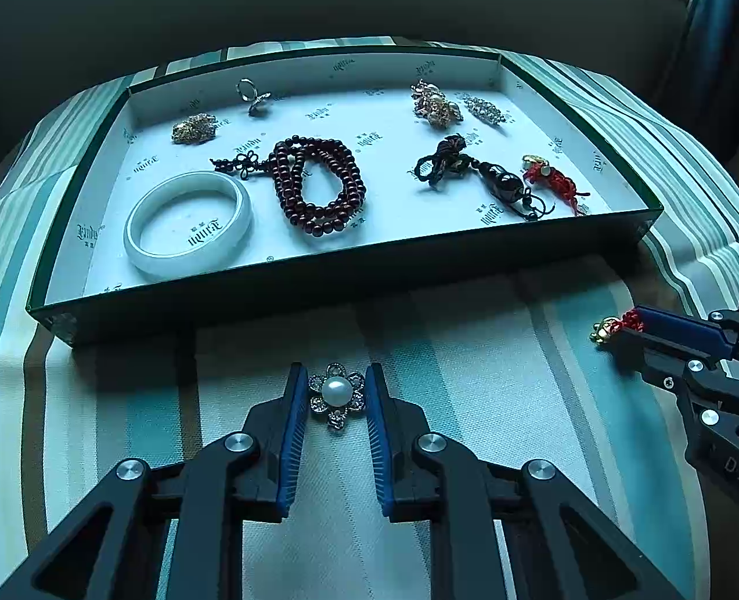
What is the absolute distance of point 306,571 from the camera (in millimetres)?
92

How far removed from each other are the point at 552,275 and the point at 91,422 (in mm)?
223

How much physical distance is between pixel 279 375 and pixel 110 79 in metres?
0.58

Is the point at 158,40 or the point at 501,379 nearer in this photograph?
the point at 501,379

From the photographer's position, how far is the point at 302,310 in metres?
0.14

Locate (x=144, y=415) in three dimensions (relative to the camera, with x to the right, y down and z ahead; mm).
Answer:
(-86, 46, 113)

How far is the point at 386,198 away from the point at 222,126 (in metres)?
0.14

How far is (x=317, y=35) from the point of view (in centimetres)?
42.0

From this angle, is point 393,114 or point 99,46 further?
point 99,46

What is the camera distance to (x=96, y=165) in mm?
157

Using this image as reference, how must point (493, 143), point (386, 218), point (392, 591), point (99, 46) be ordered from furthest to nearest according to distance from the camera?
point (99, 46) > point (493, 143) > point (386, 218) > point (392, 591)

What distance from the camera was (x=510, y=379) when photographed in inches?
5.32

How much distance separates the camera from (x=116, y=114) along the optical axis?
0.598 feet

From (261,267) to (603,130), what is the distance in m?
0.36

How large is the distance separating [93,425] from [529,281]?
8.09 inches

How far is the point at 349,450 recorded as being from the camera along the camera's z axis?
117mm

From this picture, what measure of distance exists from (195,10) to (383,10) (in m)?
0.29

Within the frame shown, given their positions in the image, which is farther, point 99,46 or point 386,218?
point 99,46

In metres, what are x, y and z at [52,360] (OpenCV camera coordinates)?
(-0.146, 0.030, 0.115)

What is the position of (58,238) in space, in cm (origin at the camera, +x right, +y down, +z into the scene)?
(-14.6, -2.8, 11.9)

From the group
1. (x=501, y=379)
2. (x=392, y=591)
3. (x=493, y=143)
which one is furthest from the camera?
(x=493, y=143)

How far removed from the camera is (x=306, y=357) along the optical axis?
13.3 cm

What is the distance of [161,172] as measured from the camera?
0.19 m
